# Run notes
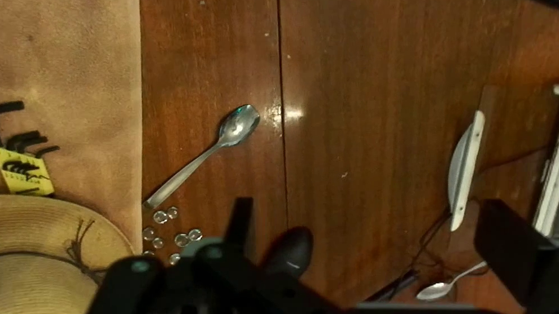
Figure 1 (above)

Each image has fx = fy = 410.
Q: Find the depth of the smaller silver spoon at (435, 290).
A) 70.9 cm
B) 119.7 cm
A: A
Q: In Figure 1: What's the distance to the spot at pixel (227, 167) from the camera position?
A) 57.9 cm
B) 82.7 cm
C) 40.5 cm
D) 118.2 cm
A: A
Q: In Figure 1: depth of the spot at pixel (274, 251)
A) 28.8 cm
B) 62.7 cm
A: B
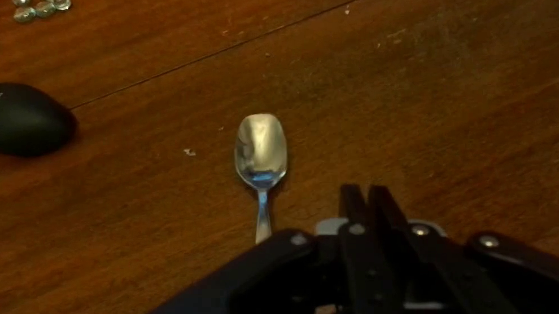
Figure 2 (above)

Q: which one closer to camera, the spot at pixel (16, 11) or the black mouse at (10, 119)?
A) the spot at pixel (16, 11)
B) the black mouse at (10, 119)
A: B
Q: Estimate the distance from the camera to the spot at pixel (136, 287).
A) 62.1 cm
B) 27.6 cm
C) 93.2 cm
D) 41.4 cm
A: B
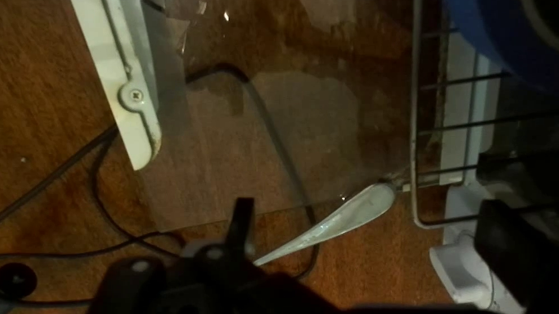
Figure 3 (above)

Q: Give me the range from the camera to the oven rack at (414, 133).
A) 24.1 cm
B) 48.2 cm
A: A
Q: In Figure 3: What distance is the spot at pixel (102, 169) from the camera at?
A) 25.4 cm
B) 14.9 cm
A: A
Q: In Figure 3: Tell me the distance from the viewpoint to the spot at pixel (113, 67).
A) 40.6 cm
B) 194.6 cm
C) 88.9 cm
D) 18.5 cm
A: D
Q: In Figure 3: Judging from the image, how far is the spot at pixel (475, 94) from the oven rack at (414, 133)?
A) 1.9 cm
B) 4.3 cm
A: B
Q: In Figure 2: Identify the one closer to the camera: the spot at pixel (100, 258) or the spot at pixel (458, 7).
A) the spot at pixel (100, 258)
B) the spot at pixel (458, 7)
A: A
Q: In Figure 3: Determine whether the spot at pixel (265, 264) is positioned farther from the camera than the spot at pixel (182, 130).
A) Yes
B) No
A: A
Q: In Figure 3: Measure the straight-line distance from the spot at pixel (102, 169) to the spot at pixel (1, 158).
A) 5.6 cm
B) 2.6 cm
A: A
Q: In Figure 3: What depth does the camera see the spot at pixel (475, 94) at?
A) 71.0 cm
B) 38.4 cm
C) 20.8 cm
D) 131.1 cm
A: C
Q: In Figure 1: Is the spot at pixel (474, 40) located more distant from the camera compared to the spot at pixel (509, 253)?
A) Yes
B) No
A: A
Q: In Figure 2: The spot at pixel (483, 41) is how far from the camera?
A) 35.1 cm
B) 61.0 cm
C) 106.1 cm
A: A
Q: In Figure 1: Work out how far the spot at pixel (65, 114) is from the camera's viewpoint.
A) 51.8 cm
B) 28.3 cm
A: A
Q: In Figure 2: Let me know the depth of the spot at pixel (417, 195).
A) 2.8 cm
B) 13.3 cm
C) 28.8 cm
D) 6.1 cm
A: C
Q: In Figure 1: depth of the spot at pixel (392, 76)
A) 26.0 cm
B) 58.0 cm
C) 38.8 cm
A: B
